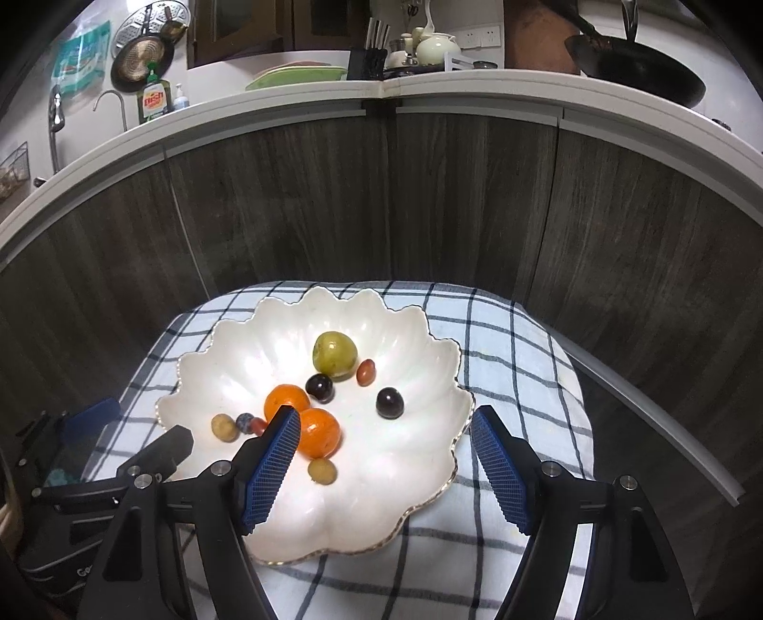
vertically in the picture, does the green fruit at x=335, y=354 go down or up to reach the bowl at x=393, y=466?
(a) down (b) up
a
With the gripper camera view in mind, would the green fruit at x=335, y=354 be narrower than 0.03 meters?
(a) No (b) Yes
a
